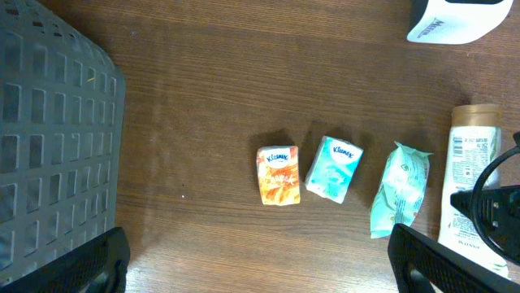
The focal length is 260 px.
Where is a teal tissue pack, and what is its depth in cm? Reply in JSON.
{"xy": [338, 155], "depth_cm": 33.8}
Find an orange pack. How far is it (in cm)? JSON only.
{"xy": [277, 158], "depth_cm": 34.5}
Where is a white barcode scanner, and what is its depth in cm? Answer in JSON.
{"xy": [448, 21], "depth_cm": 30.0}
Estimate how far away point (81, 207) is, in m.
0.287
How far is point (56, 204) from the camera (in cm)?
24.5
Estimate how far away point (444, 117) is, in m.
0.359
